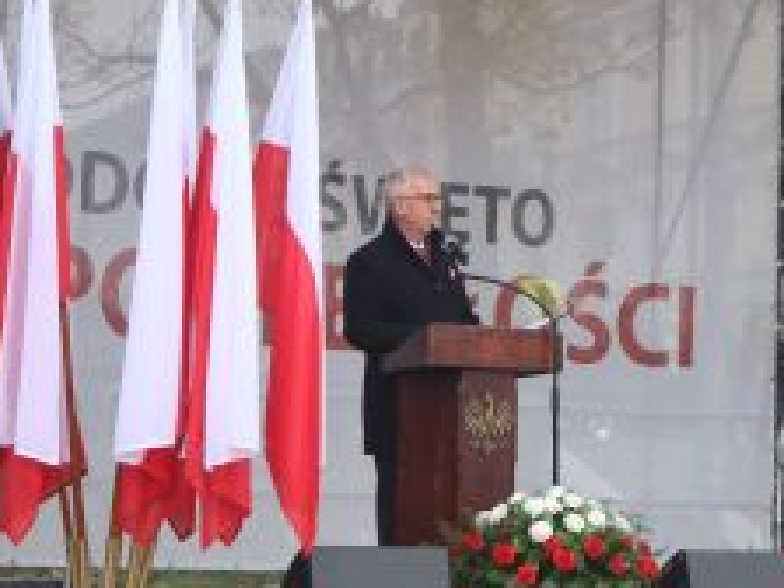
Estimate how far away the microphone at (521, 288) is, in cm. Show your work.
Edges: (464, 271), (559, 330)
Physical span parallel to the image plane ≈ 35.4 cm
Span in pixels = √((559 − 464)² + (330 − 271)²) = 112 px
Focal length ≈ 2230 px
Depth = focal length × physical span ÷ span in pixels = 2230 × 35.4 ÷ 112 = 704.8 cm
